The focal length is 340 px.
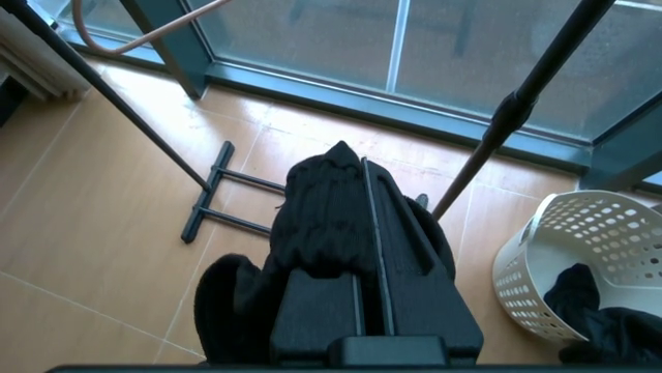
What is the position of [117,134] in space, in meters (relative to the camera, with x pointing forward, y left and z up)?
(1.365, 0.870, 0.222)

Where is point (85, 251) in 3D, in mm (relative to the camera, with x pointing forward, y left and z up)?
(1188, 873, -223)

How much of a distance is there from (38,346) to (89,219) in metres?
0.429

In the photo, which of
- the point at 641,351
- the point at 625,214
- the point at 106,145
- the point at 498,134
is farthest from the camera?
the point at 106,145

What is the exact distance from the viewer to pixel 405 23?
96.1 cm

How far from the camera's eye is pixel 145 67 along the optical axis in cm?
148.6

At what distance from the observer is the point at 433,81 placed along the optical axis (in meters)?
1.136

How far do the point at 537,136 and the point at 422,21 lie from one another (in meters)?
0.601

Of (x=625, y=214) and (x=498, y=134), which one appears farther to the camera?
(x=625, y=214)

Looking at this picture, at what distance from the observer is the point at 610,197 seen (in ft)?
2.763

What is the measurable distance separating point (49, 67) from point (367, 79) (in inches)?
47.66

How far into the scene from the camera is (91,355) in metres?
1.061

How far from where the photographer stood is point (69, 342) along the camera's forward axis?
1079 mm

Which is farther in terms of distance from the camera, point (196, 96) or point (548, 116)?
point (196, 96)

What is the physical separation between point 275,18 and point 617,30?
0.930m

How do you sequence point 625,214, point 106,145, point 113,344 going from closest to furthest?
point 625,214
point 113,344
point 106,145

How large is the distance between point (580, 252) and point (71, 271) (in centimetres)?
169.3

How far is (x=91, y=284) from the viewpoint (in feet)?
3.754

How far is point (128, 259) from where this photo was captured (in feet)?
3.836

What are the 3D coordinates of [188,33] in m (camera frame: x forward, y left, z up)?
(1.219, 0.517, 0.564)

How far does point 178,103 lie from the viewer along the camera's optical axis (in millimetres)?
1403

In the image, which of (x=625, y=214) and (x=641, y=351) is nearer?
(x=641, y=351)

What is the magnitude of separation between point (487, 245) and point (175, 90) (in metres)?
1.367
